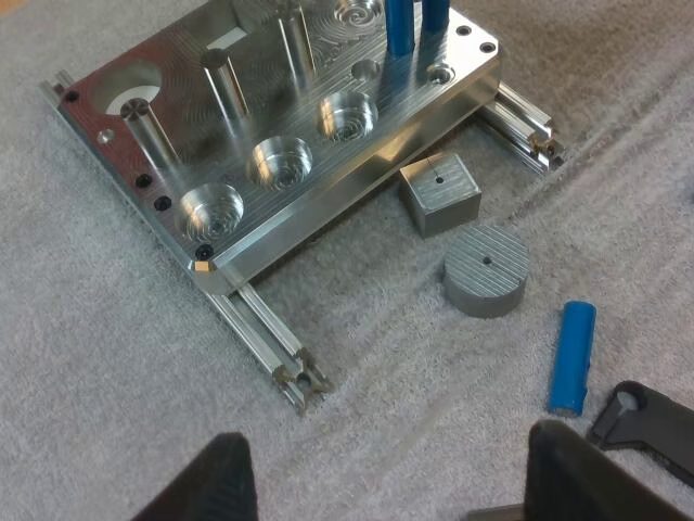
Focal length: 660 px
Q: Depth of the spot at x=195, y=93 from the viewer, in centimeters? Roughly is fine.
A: That's 43 cm.
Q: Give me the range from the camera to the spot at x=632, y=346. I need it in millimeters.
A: It's roughly 382 mm from the lens.
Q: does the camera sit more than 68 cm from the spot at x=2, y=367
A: No.
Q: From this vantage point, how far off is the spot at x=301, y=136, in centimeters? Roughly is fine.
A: Approximately 41 cm.
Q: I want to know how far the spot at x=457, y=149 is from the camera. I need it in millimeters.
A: Roughly 461 mm.
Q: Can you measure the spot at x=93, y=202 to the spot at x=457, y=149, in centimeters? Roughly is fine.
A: About 26 cm, straight-line.
